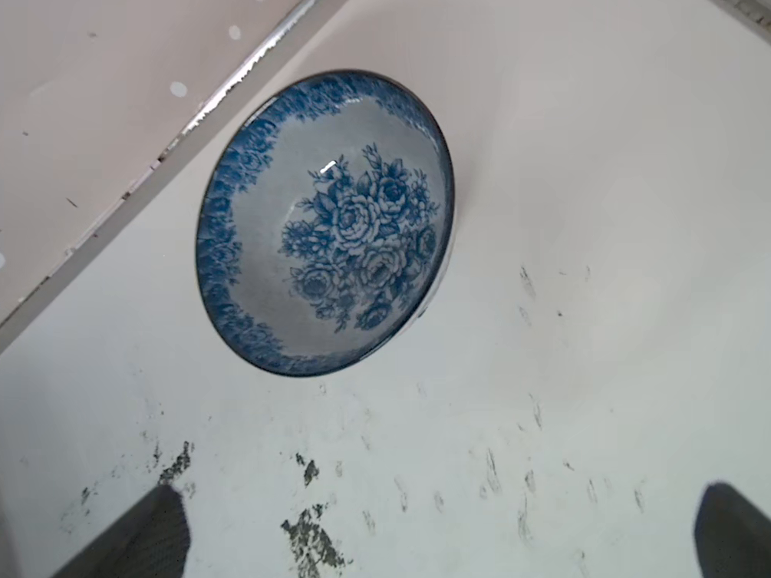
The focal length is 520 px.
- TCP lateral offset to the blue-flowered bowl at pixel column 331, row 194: 6 centimetres left
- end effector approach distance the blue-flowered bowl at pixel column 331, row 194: 17 centimetres
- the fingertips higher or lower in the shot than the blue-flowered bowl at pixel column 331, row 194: lower
